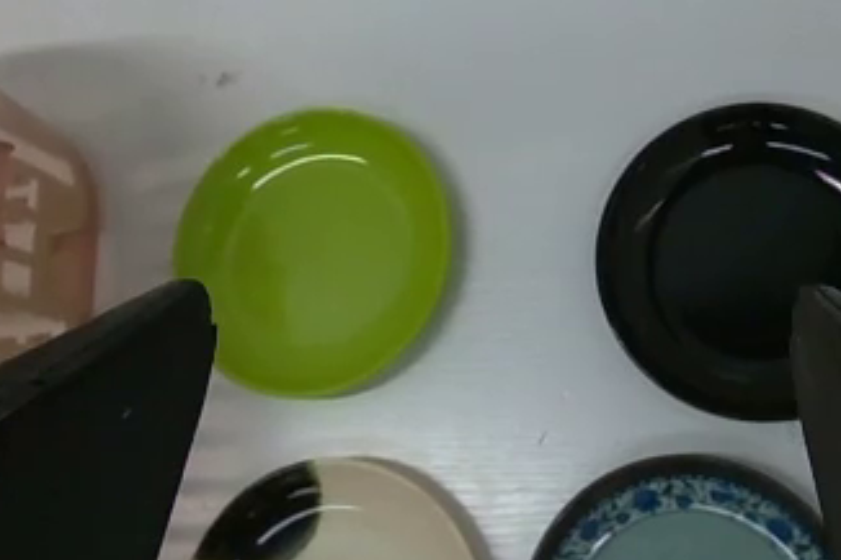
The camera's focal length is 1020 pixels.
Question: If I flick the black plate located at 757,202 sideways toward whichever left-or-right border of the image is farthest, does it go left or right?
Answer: left

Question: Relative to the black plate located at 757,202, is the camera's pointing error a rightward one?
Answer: no

